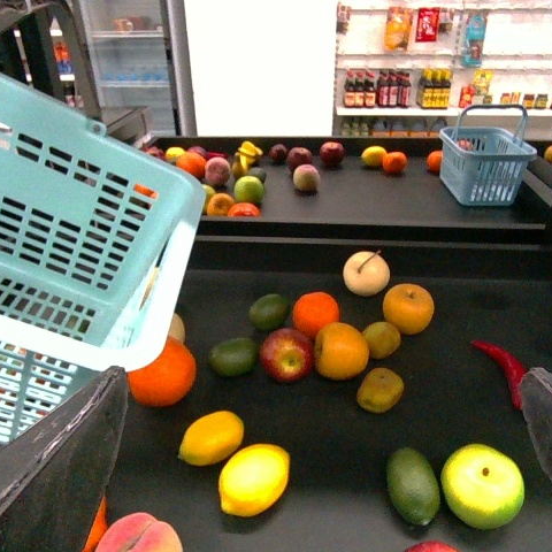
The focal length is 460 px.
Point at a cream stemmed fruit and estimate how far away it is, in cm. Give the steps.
Pixel: (366, 273)
Opposite edges: (343, 274), (389, 274)
Apparent span = 389 - 343 = 46 px
Real span: about 8.9 cm
Depth = focal length * real span / apparent span = 460 * 8.9 / 46 = 89.0 cm
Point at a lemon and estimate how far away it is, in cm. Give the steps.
Pixel: (254, 478)
Opposite edges: (254, 444), (254, 515)
Apparent span = 515 - 444 = 71 px
Real span: about 7.8 cm
Depth = focal length * real span / apparent span = 460 * 7.8 / 71 = 50.5 cm
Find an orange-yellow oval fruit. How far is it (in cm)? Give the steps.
Pixel: (212, 437)
Opposite edges: (178, 455), (243, 423)
Apparent span = sqrt((243 - 178)^2 + (455 - 423)^2) = 72 px
Real span: about 8.8 cm
Depth = focal length * real span / apparent span = 460 * 8.8 / 72 = 56.2 cm
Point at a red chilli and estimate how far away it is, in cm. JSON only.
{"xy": [500, 362], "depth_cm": 73.2}
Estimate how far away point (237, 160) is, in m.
1.53
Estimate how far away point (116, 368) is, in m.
0.10
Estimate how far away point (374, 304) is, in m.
0.88
